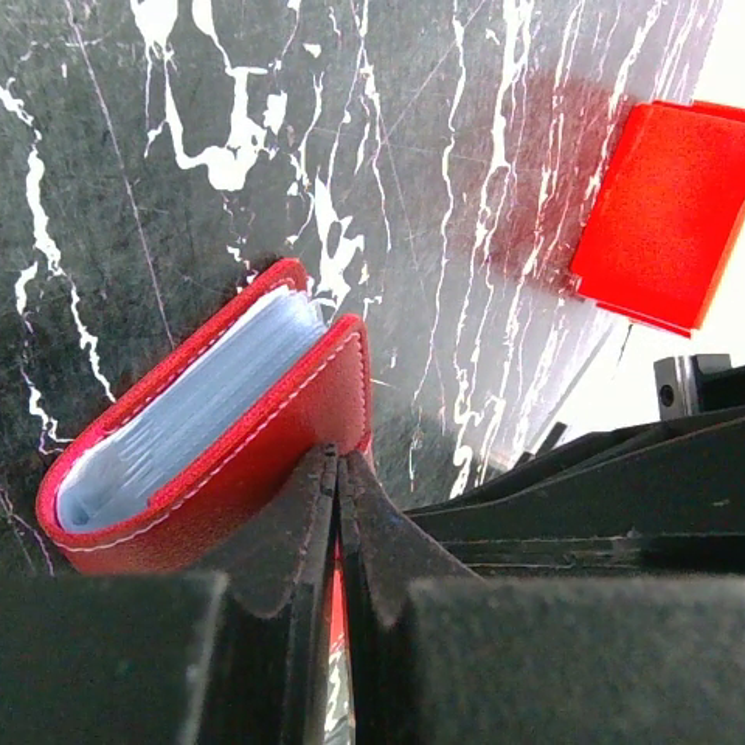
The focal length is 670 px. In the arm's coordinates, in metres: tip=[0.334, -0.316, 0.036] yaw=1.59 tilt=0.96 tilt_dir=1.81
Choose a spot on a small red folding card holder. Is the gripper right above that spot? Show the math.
Small red folding card holder: pixel (312, 412)
Where the gripper would land: (332, 458)
Offset right in the image: about -0.007 m
Offset up in the image: about 0.019 m
Image right, in the arm's axes = (cos(yaw), sin(yaw)) = (cos(1.59), sin(1.59)) = (-0.019, 1.000)
Image up, in the arm's axes = (-sin(yaw), cos(yaw)) = (-1.000, -0.019)
Move = offset right * image right + offset up * image up = -0.007 * (-0.019, 1.000) + 0.019 * (-1.000, -0.019) = (-0.019, -0.007) m
Target = tip + move = (0.334, -0.316) + (-0.019, -0.007) = (0.315, -0.323) m
Distance to move = sqrt((-0.019)^2 + (-0.007)^2) = 0.02025 m
Lined up (within 0.02 m)? 0.02025 >= 0.02, so no
